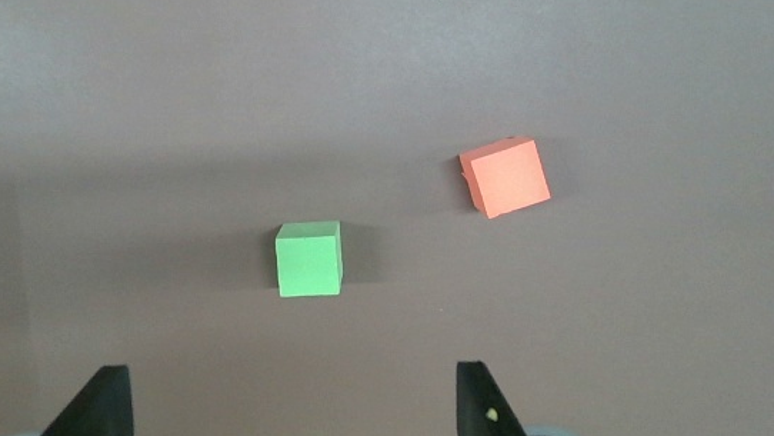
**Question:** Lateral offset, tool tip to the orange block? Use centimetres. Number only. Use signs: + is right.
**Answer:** +17.5

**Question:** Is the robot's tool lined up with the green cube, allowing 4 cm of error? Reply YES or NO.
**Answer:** NO

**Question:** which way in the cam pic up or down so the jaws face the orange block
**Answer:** up

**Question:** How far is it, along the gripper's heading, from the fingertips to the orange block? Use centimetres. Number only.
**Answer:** 35.1

